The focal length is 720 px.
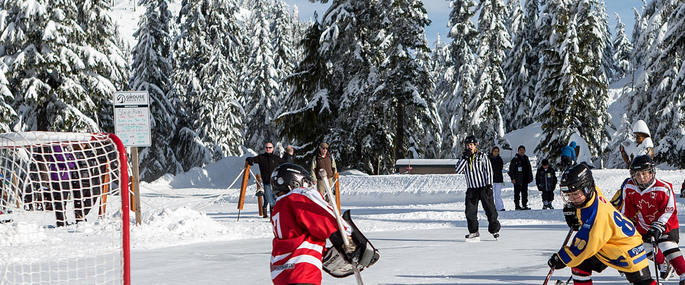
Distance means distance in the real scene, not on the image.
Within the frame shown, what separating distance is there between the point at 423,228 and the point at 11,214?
1068 centimetres

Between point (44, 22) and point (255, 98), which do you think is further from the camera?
point (255, 98)

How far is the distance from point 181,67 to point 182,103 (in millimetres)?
2138

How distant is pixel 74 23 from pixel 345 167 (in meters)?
11.4

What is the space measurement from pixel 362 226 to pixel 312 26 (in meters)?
15.3

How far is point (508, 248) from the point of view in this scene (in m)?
10.8

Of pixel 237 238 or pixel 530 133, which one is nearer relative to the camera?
pixel 237 238

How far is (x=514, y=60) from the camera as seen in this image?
45142mm

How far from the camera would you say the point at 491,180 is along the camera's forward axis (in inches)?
467

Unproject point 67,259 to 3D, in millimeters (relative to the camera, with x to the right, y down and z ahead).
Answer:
(-1902, 808, 4874)

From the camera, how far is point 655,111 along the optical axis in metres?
30.1

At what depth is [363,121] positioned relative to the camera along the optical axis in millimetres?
27155

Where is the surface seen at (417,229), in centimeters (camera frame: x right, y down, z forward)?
(148, 174, 1435)

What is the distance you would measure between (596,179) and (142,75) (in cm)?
2281

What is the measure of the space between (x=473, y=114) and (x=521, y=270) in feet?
96.3

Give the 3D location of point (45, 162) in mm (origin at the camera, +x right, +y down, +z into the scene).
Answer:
(-1837, 123, 4349)

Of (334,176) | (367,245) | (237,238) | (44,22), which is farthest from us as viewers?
(44,22)

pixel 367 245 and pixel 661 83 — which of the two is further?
pixel 661 83

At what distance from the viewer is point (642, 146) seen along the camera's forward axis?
13.2 meters

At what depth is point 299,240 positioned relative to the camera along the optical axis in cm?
442

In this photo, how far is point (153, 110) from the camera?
117 ft

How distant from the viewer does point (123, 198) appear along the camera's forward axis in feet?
12.4

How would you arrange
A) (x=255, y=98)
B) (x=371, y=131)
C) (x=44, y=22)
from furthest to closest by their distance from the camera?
(x=255, y=98) → (x=371, y=131) → (x=44, y=22)
